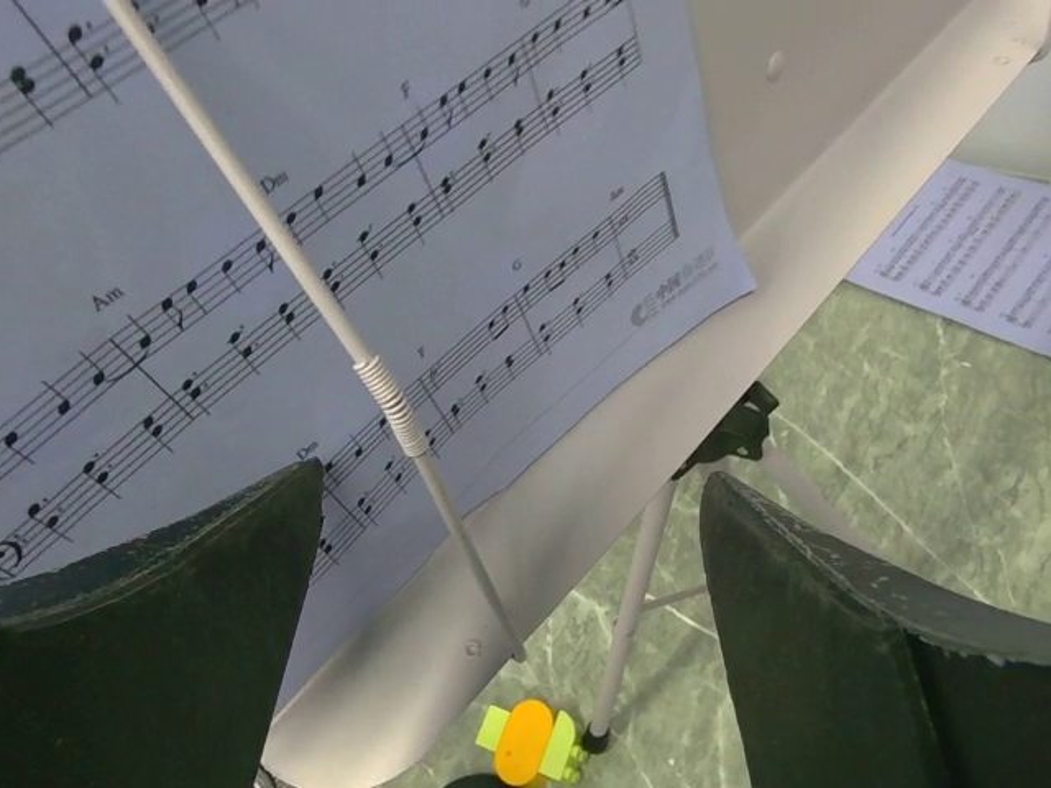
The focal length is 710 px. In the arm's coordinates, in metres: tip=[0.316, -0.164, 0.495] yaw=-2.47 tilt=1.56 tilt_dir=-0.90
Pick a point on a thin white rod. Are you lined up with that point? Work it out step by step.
Thin white rod: at (373, 373)
Going straight down, the gripper lands at: (576, 576)
Gap right in the picture ≈ -0.004 m
Gap up in the picture ≈ -0.008 m (measured parallel to the ground, though from here the point appears above the landing spot)
Picture right, in the arm's axes = (cos(yaw), sin(yaw)) = (cos(-2.47), sin(-2.47)) = (-0.783, -0.622)
Picture up, in the arm's axes = (-sin(yaw), cos(yaw)) = (0.622, -0.783)
Move = gap right · picture right + gap up · picture up = -0.004 · (-0.783, -0.622) + (-0.008) · (0.622, -0.783) = (-0.002, 0.009) m
Target = tip + move = (0.316, -0.164) + (-0.002, 0.009) = (0.314, -0.155) m
Length of the move = √((-0.002)² + 0.009²) = 0.009 m
Lined up (within 0.02 m)? 0.009 < 0.02, so yes
